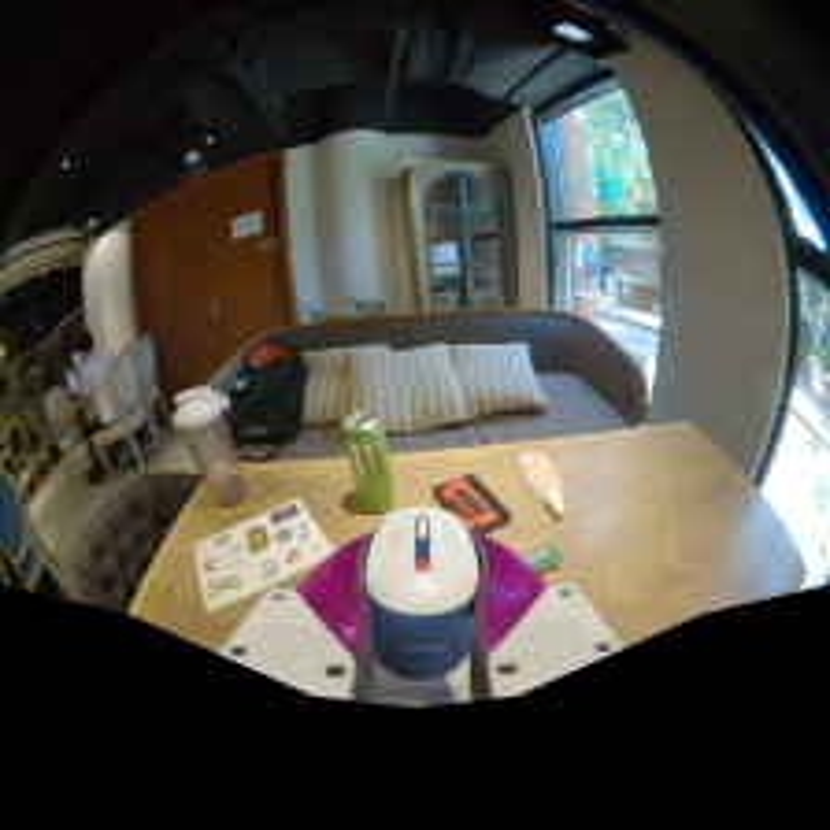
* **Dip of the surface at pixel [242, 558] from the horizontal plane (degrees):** 1°
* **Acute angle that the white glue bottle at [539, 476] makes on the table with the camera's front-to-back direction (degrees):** 5°
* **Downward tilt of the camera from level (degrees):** 27°
